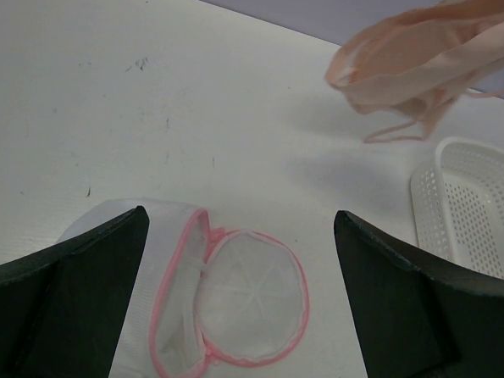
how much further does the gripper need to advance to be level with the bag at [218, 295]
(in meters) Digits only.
0.064
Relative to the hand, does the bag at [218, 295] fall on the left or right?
left
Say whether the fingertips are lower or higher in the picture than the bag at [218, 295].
higher
